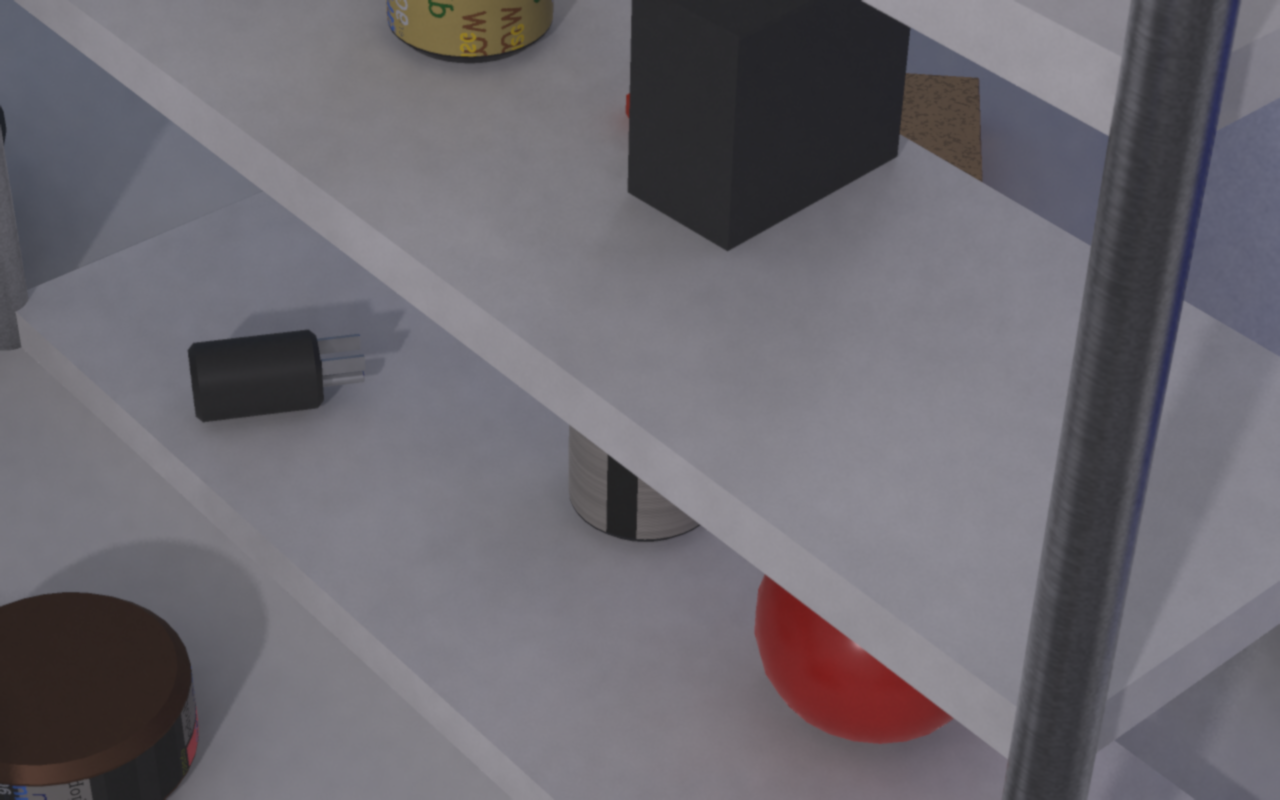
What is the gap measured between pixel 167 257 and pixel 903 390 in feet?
1.394

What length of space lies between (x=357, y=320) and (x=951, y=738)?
0.987ft

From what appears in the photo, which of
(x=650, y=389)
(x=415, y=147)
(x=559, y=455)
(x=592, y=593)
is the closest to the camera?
(x=650, y=389)

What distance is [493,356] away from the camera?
2.263 feet

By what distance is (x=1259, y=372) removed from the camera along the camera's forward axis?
669 millimetres

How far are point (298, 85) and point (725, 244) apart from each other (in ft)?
0.511

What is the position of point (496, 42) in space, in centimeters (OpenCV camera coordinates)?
(-4.5, -11.1, 77.8)

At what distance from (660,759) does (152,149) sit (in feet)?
1.419

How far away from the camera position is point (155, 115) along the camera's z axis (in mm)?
1108

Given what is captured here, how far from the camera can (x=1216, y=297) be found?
1017mm

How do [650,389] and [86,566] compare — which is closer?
[650,389]

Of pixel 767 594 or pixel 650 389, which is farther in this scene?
pixel 767 594

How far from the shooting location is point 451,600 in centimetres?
84.1

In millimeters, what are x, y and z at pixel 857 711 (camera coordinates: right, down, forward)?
(66, 94, 758)

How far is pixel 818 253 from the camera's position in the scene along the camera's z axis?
2.323ft

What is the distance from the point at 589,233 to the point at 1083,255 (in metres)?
0.141

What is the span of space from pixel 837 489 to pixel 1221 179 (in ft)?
1.689

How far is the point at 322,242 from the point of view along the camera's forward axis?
1.004m

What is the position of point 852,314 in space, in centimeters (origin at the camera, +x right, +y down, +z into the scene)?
(5.8, -2.3, 68.6)

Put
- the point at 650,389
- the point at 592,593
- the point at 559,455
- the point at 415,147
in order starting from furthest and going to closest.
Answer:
the point at 559,455 > the point at 592,593 > the point at 415,147 > the point at 650,389

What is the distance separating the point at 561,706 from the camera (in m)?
0.803

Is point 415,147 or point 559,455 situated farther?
point 559,455

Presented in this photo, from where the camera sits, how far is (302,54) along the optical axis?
2.585 ft
